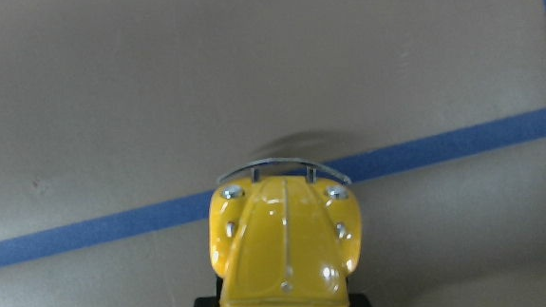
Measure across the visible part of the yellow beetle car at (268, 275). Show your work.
True span ≈ 4.0 cm
Opposite edges: (217, 275), (348, 275)
Span in pixels = 348 − 217 = 131 px
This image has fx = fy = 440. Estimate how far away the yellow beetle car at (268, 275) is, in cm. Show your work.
Depth = focal length × true span ÷ span in pixels = 440 × 4.0 ÷ 131 = 13.4 cm
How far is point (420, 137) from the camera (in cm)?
16.1
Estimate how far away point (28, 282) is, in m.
0.176
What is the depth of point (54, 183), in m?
0.172
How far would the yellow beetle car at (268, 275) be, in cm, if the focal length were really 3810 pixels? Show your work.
Depth = focal length × true span ÷ span in pixels = 3810 × 4.0 ÷ 131 = 116.3 cm
